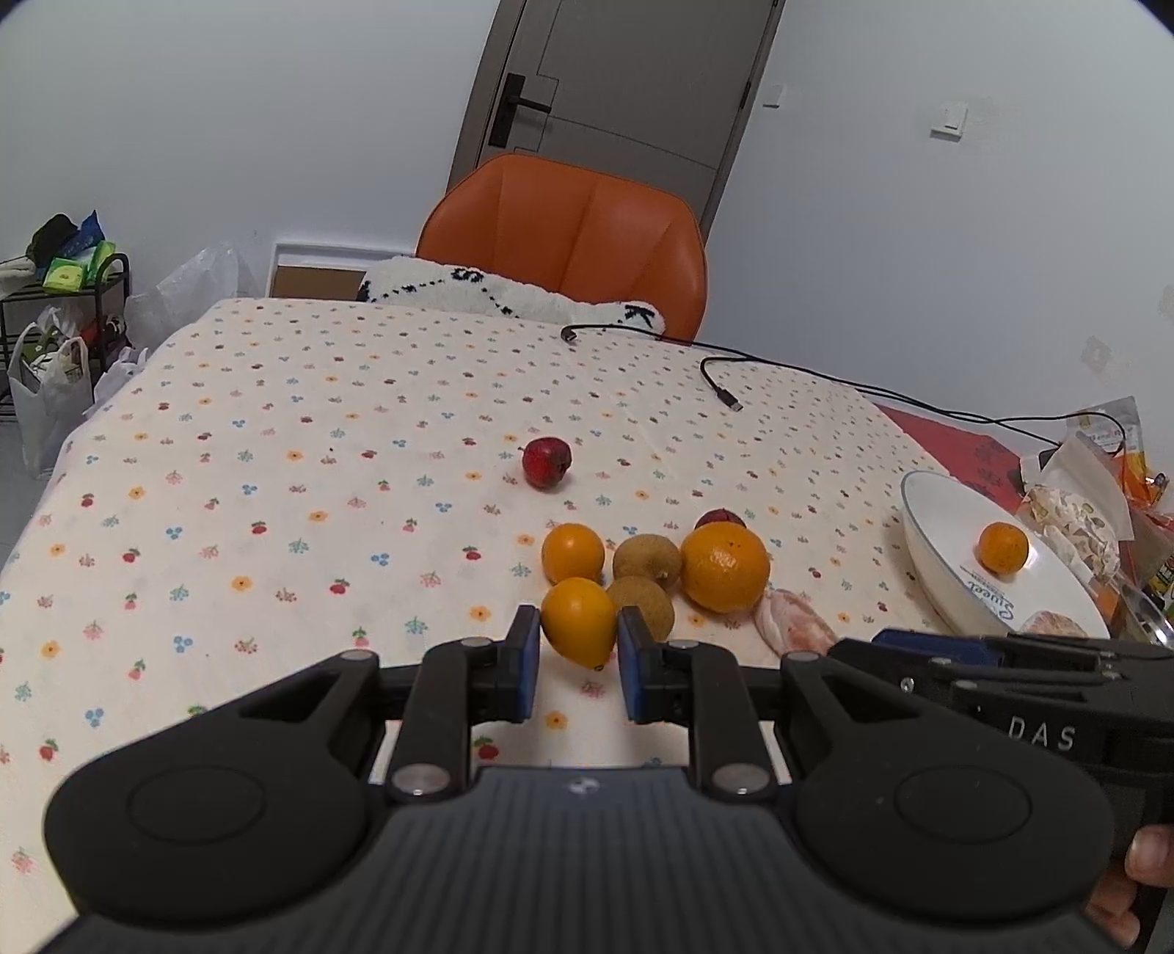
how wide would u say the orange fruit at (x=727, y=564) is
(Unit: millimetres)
The orange fruit at (x=727, y=564) has a width of 36 mm.
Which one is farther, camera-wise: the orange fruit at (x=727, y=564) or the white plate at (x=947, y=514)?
Out of the orange fruit at (x=727, y=564) and the white plate at (x=947, y=514), the one further from the camera is the white plate.
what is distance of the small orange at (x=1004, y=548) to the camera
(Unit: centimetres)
Measured from the camera, the small orange at (x=1004, y=548) is 31.2 cm away.
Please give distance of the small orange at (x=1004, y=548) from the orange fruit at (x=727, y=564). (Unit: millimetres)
A string stretched from the small orange at (x=1004, y=548) to the orange fruit at (x=727, y=564) would measure 272 mm.
